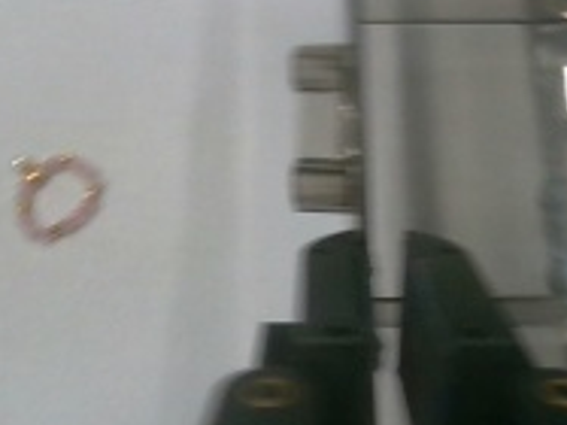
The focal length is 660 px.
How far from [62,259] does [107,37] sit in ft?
0.266

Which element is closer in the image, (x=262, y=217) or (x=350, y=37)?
(x=262, y=217)

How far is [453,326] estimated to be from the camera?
3.03 inches

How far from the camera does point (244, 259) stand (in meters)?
0.204

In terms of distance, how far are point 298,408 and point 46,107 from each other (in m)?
0.184

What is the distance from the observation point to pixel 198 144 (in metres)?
0.219

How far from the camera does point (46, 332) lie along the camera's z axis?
0.195 metres

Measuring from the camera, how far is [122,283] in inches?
7.90

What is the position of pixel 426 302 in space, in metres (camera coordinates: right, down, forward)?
(0.019, 0.012, 0.086)

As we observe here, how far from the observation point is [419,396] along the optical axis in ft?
0.279

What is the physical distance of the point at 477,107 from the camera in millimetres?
226

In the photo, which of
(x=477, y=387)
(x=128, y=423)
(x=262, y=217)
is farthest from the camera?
(x=262, y=217)

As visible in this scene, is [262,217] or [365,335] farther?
[262,217]

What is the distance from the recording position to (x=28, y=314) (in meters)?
0.197

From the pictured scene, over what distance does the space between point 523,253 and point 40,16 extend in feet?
0.599

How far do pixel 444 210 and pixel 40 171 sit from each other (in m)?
0.130

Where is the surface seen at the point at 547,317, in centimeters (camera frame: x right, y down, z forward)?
(8.0, 3.2, 19.5)
